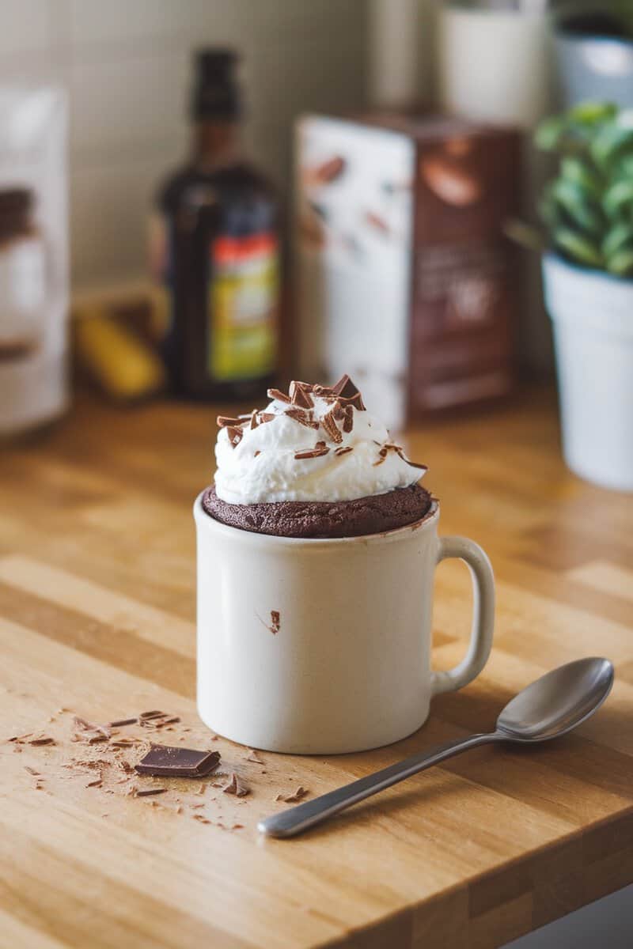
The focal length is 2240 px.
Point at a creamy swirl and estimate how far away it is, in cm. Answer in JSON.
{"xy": [308, 452], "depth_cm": 76.0}
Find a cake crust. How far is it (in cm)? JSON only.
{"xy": [324, 514], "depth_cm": 76.2}
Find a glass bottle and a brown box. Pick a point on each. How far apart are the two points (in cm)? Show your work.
Glass bottle: at (218, 251), depth ~ 119.5 cm
Brown box: at (407, 258), depth ~ 116.7 cm
Difference in the image plane ~ 10.0 cm
Depth difference = 119.5 - 116.7 = 2.8 cm
Total distance = sqrt(difference in the image plane**2 + depth difference**2) = sqrt(10.0**2 + 2.8**2) = 10.4 cm
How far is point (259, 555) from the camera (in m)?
0.77
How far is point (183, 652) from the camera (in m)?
0.88
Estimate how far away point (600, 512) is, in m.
1.07
